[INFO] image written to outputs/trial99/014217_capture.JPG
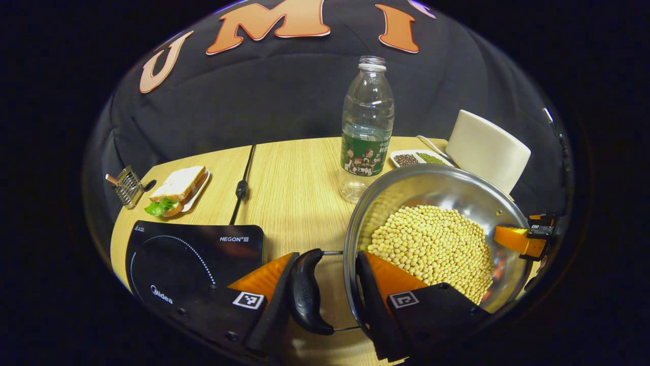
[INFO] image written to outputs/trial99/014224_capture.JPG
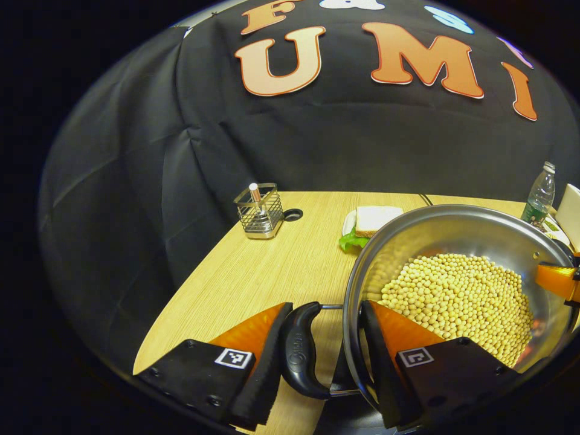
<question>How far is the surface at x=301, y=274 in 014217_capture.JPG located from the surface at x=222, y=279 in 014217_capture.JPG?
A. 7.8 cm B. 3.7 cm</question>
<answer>A</answer>
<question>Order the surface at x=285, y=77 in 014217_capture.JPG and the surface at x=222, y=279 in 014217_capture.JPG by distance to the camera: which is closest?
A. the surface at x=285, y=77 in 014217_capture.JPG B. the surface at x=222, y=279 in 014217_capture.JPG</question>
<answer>B</answer>
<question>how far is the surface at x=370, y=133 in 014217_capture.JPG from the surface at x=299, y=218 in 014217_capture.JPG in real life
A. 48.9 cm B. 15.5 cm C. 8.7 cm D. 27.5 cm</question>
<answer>B</answer>
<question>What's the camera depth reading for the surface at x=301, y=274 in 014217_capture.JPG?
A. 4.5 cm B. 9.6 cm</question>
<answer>B</answer>
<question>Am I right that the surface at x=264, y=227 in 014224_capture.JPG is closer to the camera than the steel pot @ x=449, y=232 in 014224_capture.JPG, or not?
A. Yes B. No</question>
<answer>B</answer>
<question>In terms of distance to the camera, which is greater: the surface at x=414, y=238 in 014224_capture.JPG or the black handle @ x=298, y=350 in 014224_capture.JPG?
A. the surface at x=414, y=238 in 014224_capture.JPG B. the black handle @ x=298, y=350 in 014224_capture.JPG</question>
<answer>A</answer>
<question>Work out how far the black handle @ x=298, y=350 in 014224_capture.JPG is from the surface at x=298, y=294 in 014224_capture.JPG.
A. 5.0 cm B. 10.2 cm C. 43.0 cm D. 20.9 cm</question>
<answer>D</answer>
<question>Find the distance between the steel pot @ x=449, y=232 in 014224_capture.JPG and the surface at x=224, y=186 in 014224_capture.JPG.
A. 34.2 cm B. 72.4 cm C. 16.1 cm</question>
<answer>B</answer>
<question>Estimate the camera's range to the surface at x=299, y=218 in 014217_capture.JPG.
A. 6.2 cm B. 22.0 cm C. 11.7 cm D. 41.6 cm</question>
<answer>B</answer>
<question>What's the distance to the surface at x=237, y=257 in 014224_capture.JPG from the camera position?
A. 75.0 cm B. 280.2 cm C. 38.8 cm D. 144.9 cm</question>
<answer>C</answer>
